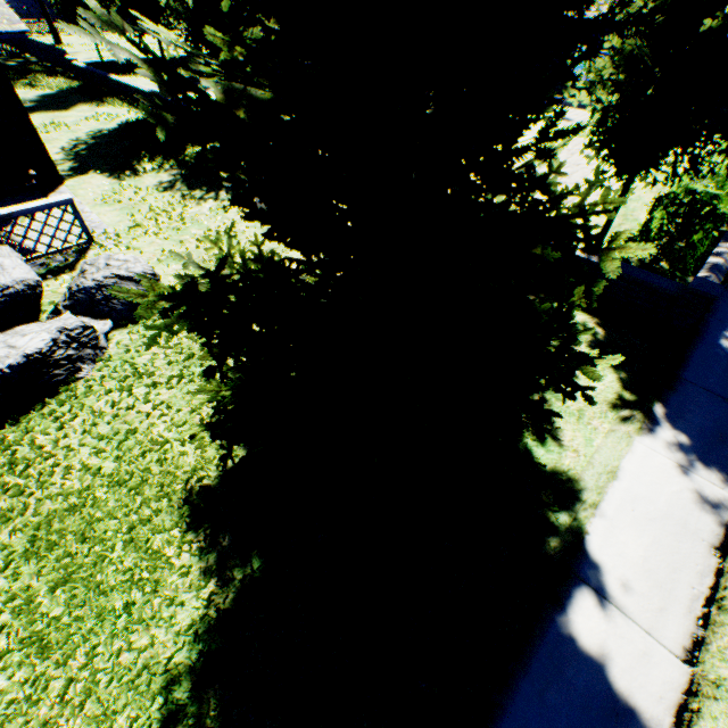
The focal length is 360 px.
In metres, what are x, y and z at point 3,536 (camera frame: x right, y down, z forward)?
(-3.97, 1.90, 4.02)

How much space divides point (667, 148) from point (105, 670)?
10.1 m

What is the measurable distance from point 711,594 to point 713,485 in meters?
1.44

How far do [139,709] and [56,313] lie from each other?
6.34 m

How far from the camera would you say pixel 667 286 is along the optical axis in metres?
6.37

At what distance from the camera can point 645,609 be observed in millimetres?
3592

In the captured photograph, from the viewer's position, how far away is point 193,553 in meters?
3.90

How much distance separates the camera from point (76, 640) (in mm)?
3352

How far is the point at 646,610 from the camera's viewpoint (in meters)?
3.59

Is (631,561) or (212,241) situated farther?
(212,241)

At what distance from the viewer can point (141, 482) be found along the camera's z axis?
14.5 feet

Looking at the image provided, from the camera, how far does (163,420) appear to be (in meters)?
5.13

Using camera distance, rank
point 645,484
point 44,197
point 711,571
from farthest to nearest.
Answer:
1. point 44,197
2. point 645,484
3. point 711,571

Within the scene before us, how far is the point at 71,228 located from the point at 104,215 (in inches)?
68.1

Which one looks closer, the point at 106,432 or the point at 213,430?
the point at 213,430

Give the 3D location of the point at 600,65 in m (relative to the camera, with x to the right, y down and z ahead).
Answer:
(3.55, -4.50, 5.48)

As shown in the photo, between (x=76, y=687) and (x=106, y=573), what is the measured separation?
2.89 feet

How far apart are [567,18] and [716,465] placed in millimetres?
5333

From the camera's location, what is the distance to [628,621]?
11.5 ft

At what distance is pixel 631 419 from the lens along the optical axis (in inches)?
205

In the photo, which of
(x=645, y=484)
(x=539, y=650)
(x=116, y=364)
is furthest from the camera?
(x=116, y=364)

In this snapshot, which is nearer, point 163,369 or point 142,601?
point 142,601

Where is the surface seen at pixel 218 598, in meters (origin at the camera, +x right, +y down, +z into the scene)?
(-1.46, 2.36, 3.65)
